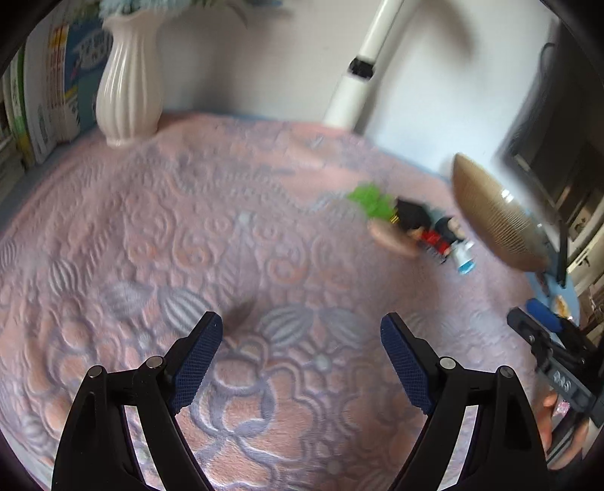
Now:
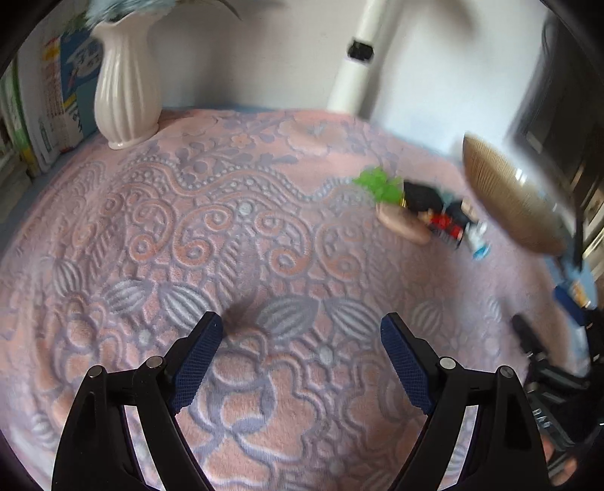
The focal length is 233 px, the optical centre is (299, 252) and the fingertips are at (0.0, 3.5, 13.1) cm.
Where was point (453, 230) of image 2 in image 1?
[440, 246]
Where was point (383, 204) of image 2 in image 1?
[375, 219]
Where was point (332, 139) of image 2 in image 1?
[327, 153]
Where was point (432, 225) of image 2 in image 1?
[421, 241]
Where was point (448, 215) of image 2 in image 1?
[437, 231]
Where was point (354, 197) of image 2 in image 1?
[347, 212]
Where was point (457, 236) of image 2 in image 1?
[444, 252]
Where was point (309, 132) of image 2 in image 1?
[306, 145]
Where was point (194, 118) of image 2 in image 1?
[194, 122]
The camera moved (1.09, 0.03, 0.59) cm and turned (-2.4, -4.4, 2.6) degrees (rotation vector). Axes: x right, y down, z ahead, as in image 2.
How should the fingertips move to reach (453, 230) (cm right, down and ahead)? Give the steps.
In image 1: (440, 246)
Lens distortion: too large to triangulate
Estimated depth ≈ 17.4 cm
Right of the camera ≈ 13.7 cm
Down from the camera ≈ -2.0 cm
Offset = (right, down, depth) - fingertips = (13.7, -2.0, 17.4) - (0.0, 3.5, 13.1) = (13.7, -5.5, 4.3) cm
If I closed now, would that point be between the fingertips? no
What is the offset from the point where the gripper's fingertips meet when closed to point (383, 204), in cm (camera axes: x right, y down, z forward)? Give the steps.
In image 1: (375, 219)
Lens distortion: too large to triangulate
Estimated depth ≈ 19.5 cm
Right of the camera ≈ 7.5 cm
Down from the camera ≈ -4.3 cm
Offset = (right, down, depth) - fingertips = (7.5, -4.3, 19.5) - (0.0, 3.5, 13.1) = (7.5, -7.8, 6.4) cm
If I closed now, would that point be between the fingertips? no
